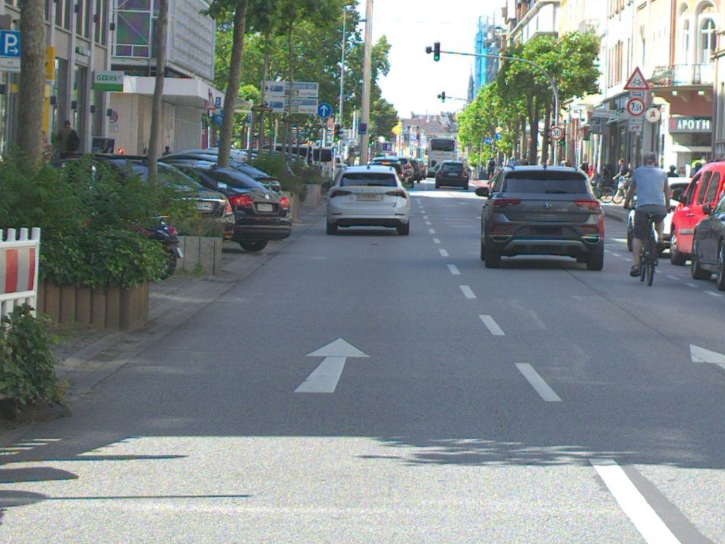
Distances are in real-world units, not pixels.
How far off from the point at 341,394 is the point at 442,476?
13.6ft

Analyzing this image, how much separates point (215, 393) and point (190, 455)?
3.27 metres

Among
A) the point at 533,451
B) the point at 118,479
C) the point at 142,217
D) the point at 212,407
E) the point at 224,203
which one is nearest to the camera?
the point at 118,479

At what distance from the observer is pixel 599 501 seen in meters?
10.8

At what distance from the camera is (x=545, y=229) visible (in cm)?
3413

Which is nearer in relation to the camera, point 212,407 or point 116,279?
point 212,407

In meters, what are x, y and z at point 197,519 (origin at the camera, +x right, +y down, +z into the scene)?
(-0.71, 1.06, 10.11)

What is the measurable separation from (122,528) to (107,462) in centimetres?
218

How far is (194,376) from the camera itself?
16.7 metres

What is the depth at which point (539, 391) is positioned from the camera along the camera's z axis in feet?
52.6

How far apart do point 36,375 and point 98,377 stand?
3.28 meters

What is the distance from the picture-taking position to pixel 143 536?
9.63 metres

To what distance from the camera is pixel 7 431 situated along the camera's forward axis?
13378mm

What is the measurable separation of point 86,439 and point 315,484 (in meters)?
2.04

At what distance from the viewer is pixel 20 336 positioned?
528 inches

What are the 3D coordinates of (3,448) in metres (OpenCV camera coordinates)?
(-1.91, 0.93, 12.55)

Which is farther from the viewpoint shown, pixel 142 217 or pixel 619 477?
pixel 142 217

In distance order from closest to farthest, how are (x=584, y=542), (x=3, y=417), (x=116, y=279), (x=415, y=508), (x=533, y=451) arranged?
1. (x=584, y=542)
2. (x=415, y=508)
3. (x=533, y=451)
4. (x=3, y=417)
5. (x=116, y=279)

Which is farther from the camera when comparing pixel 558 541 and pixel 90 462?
pixel 90 462

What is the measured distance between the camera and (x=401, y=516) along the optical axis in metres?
10.2

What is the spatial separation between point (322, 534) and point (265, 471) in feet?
6.05

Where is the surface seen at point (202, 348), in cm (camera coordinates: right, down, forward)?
(-131, 62, 1927)

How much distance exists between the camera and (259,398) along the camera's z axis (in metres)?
15.2
